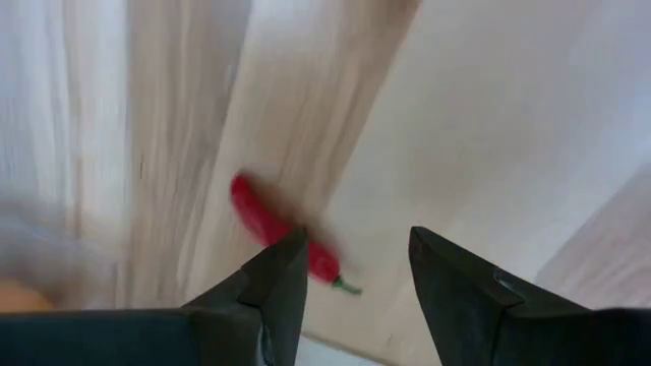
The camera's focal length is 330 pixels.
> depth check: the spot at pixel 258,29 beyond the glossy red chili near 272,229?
no
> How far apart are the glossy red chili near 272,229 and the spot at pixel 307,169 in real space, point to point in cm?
2.6
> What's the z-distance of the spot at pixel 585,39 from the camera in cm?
9.2
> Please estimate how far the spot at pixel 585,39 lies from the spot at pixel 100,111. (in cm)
15.5
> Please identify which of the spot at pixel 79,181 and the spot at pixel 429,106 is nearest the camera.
spot at pixel 429,106
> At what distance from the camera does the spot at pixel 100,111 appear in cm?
11.4
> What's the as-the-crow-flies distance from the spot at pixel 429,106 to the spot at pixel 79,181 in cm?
13.4
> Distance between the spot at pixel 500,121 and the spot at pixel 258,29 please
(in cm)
8.1
